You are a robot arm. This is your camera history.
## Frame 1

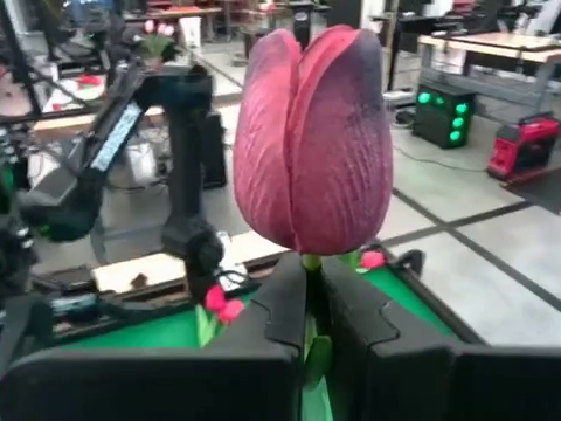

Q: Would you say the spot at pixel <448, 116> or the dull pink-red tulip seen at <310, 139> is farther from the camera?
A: The spot at pixel <448, 116>
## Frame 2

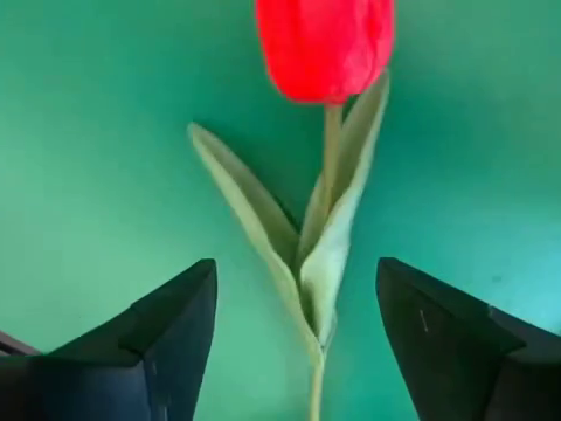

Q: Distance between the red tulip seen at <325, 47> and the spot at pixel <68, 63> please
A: Roughly 0.08 m
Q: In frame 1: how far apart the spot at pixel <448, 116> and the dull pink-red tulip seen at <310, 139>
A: Roughly 3.66 m
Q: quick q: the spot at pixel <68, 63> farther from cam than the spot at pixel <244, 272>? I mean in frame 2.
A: No
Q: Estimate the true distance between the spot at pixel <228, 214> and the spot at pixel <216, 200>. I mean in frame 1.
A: Roughly 0.21 m
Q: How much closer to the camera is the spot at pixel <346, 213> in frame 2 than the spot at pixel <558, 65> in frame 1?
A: 2.92 m
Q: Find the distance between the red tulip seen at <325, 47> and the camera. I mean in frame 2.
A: Roughly 0.08 m
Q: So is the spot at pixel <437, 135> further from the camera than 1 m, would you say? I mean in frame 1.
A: Yes
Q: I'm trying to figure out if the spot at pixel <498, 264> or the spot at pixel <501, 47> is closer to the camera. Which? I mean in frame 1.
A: The spot at pixel <498, 264>
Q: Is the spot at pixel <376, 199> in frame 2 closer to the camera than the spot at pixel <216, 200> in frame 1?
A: Yes
